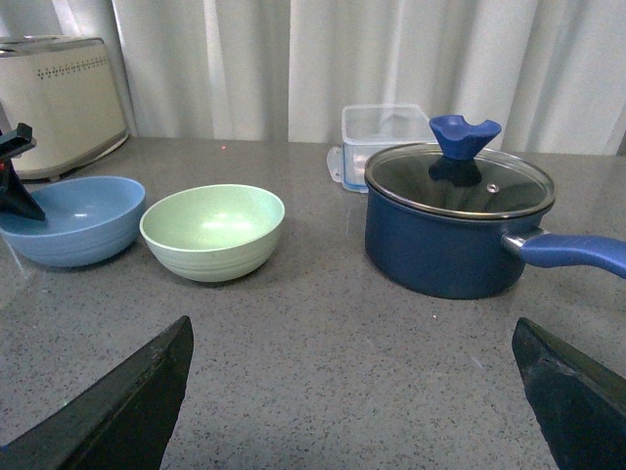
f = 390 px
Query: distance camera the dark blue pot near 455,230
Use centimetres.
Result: The dark blue pot near 455,230 sits about 29.9 centimetres away.
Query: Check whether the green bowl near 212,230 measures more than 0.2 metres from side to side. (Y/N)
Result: N
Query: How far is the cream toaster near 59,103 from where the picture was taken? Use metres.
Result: Depth: 0.555 metres.
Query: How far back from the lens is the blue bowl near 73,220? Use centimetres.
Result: That's 42.9 centimetres.
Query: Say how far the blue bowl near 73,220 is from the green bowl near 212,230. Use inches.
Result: It's about 6.3 inches.
